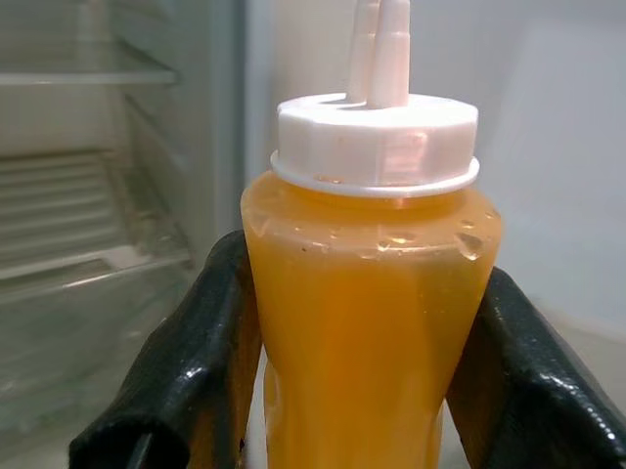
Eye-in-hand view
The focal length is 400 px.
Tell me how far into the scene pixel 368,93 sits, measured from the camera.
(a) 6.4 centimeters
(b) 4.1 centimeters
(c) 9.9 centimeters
a
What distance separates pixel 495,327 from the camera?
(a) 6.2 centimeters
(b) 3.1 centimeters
a
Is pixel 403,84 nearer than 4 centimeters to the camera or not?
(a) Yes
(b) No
b
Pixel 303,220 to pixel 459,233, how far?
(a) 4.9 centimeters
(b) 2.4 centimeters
b
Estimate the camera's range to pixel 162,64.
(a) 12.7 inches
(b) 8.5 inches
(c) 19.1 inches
a
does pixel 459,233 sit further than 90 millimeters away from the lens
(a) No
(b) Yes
a
